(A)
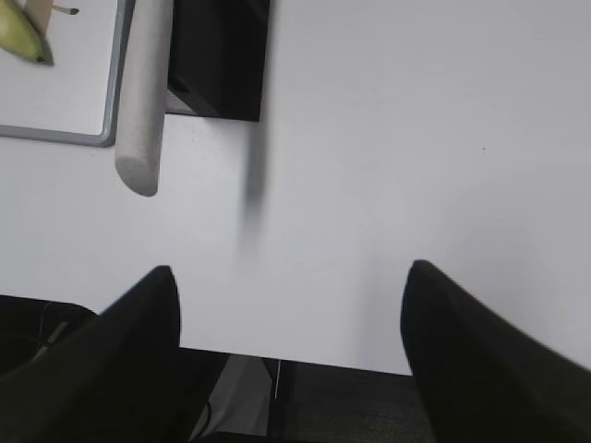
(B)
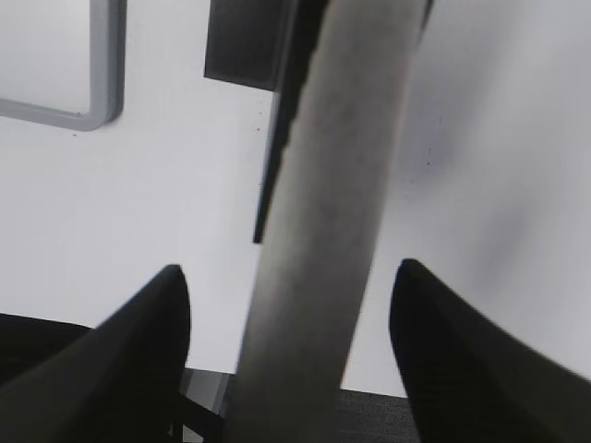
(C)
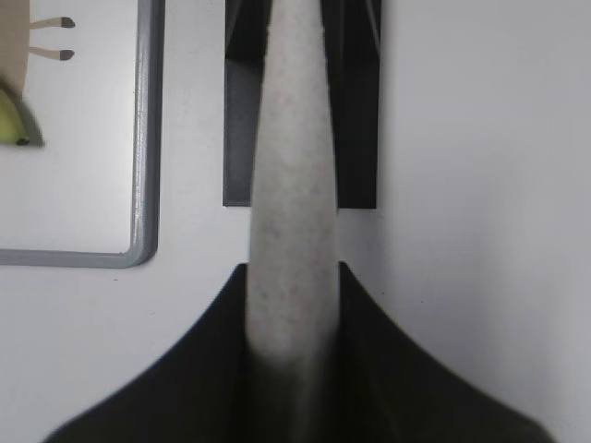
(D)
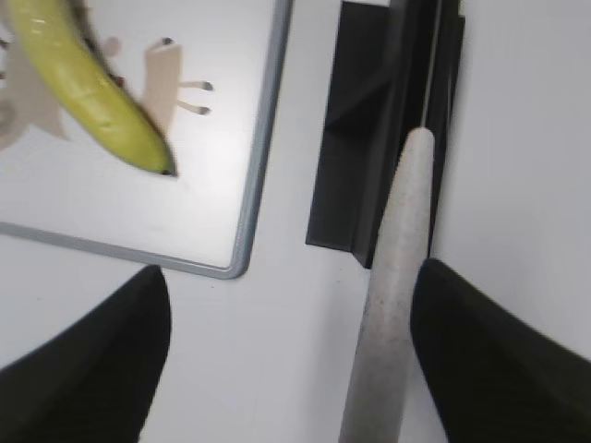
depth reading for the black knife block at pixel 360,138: 29.0 centimeters.
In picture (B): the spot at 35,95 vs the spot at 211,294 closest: The spot at 35,95.
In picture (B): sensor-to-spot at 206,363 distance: 28.6 centimeters.
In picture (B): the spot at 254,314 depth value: 7.7 centimeters.
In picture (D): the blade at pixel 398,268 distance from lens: 15.2 centimeters.
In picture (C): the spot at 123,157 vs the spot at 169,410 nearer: The spot at 169,410.
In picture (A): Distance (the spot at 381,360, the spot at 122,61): 31.7 centimeters.
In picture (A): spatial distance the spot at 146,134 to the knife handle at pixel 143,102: 1.6 centimeters.
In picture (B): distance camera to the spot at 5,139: 20.7 centimeters.
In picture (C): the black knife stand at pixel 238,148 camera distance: 23.1 centimeters.
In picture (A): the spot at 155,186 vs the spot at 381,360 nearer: The spot at 155,186.
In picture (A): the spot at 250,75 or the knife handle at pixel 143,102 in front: The knife handle at pixel 143,102.
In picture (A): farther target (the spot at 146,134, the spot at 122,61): The spot at 122,61.
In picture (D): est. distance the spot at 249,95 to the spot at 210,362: 17.6 centimeters.
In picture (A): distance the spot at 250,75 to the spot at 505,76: 20.1 centimeters.
